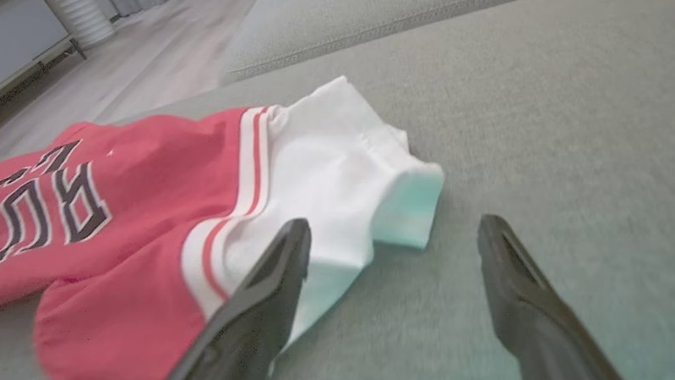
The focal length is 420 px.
Depth reading at pixel column 99, row 162 in m?
0.24

Checking: how far is pixel column 307, row 155 from pixel column 156, row 24 in m?
3.16

Along the viewing direction, how far away is pixel column 75, row 153 in m?
0.27

